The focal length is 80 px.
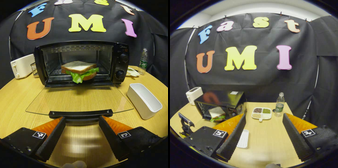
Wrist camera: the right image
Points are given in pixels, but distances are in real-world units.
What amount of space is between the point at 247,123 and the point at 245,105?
6.49 inches

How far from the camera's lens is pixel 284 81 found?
2.301ft

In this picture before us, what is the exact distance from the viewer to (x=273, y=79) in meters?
0.713

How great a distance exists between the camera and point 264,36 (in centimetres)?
61.7

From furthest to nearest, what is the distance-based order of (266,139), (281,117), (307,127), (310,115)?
1. (310,115)
2. (281,117)
3. (266,139)
4. (307,127)

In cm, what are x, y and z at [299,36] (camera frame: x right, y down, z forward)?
(45.8, -59.2, 53.0)

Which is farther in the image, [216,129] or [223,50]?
[223,50]

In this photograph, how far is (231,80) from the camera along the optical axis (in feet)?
2.546

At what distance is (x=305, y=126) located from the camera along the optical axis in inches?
2.85

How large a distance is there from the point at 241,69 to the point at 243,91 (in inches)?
10.30

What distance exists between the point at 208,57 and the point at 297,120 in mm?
966

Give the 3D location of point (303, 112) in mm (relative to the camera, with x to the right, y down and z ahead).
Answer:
(650, 427, 763)

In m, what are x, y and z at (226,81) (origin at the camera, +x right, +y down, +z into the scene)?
(-0.301, -0.025, 0.779)

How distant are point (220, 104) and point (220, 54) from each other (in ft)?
2.026

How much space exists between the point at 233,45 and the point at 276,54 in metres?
0.454

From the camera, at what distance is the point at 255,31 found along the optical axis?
60.9 cm

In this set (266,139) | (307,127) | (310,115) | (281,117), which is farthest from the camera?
(310,115)

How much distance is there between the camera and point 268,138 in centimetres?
31.3

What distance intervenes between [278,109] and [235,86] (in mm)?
505

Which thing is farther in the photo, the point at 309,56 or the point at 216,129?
the point at 309,56

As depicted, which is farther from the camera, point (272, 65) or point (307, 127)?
point (272, 65)

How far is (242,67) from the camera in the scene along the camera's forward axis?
0.730 metres

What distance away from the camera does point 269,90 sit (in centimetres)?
74.8
